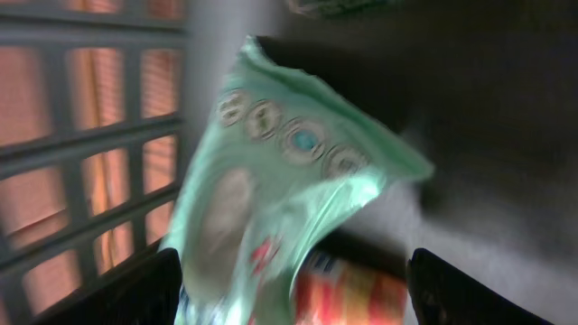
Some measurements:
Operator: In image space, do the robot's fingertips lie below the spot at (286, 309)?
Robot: No.
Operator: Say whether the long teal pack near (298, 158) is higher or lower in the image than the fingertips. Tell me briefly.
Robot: In the image, the long teal pack near (298, 158) appears higher than the fingertips.
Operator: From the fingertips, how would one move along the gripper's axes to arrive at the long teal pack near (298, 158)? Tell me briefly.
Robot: Travel 0.3 cm to the right, 3.5 cm up and 0.8 cm forward.
